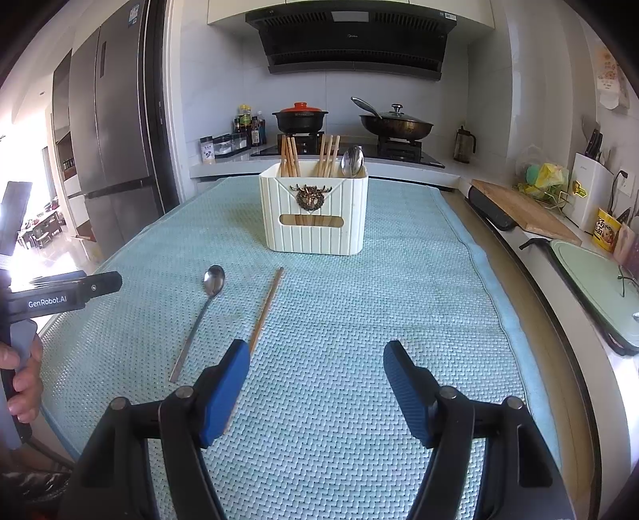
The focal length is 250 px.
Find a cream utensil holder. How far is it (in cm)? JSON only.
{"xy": [329, 230], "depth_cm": 35.9}
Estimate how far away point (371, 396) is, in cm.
20.0
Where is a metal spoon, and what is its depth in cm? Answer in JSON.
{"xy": [214, 277], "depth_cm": 31.3}
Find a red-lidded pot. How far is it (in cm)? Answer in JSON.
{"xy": [300, 118], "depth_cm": 86.8}
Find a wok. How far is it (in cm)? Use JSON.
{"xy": [395, 125], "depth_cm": 76.6}
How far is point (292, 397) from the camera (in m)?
0.201
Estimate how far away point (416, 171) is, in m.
0.697
